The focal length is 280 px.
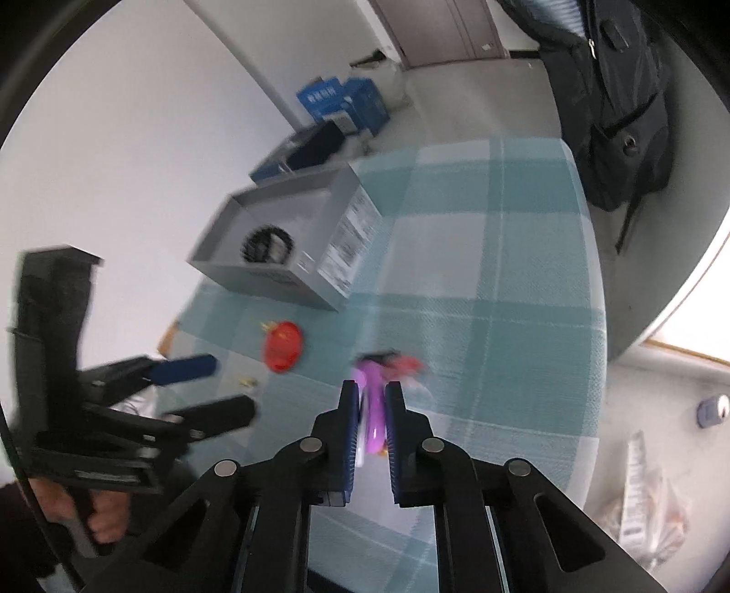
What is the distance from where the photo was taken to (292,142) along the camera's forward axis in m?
0.978

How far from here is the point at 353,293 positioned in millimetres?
211

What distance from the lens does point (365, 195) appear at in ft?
0.689

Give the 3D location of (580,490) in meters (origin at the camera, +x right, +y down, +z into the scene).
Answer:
(0.103, 0.086, 0.089)

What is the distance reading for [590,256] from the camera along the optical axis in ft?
0.449

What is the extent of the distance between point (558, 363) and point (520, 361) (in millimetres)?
22

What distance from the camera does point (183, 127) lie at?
68.8 cm

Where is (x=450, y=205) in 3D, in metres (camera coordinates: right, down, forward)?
(0.062, -0.087, 0.206)

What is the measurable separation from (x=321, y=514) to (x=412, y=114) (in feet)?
5.174

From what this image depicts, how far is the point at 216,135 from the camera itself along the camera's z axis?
0.816 metres

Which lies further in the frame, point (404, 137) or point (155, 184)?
point (404, 137)

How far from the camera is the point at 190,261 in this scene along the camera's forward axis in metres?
0.247

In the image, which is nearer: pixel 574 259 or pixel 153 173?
pixel 574 259

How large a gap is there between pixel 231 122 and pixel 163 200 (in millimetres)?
429

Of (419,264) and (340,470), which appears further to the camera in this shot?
(419,264)

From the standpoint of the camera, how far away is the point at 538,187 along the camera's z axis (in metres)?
0.175

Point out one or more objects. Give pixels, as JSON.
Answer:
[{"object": "purple bracelet", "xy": [372, 402]}]

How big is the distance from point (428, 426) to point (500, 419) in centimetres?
6.5
